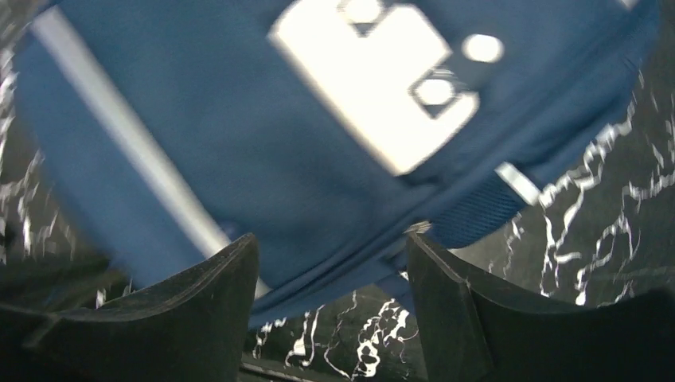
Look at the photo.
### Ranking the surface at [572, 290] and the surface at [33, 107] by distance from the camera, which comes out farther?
The surface at [572, 290] is more distant.

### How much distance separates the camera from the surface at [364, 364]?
Roughly 37.6 cm.

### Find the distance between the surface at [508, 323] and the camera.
5.7 cm, roughly.

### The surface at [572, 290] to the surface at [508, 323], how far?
Straight line: 35.2 cm.

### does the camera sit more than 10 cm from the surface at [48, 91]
yes

